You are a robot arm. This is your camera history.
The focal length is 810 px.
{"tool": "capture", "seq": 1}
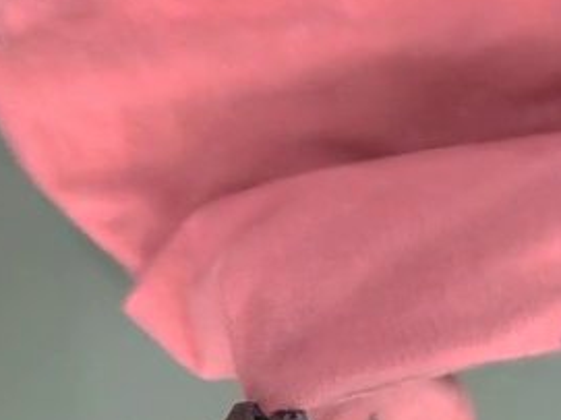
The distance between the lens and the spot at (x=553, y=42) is 22.1 cm.
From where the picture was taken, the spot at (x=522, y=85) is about 22.4 cm away.
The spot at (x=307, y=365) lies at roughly 15.9 cm from the camera.
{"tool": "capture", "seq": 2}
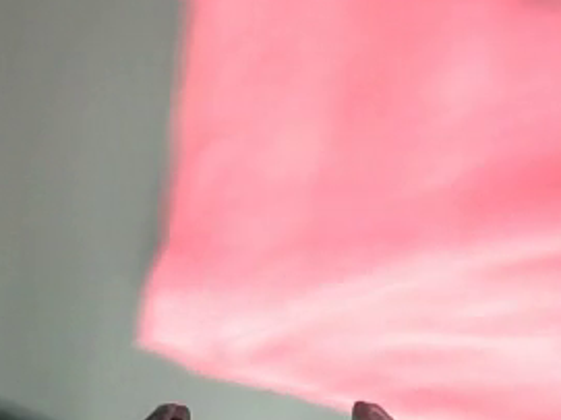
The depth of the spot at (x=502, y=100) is 20.1 cm.
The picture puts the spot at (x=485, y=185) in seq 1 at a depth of 18.1 cm.
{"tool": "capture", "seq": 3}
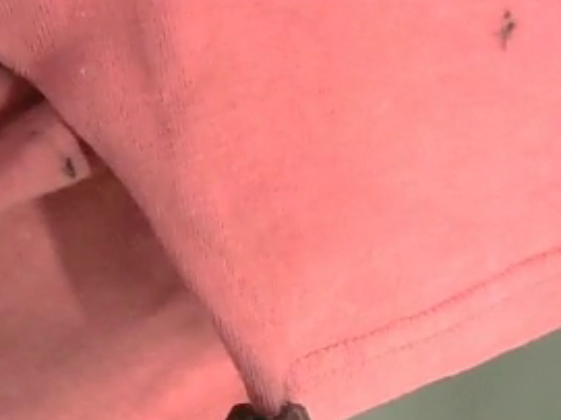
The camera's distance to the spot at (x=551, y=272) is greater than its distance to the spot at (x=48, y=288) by 5.2 cm.
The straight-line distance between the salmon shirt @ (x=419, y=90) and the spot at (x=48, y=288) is 8.3 cm.
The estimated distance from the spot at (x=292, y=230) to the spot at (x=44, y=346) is 5.0 cm.
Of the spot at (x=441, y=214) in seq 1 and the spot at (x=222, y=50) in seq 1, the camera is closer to the spot at (x=441, y=214) in seq 1.
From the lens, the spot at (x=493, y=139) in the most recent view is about 18.1 cm away.
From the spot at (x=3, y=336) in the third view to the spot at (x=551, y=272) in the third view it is 12.4 cm.
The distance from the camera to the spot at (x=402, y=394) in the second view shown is 24.8 cm.
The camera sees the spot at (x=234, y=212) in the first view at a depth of 20.2 cm.
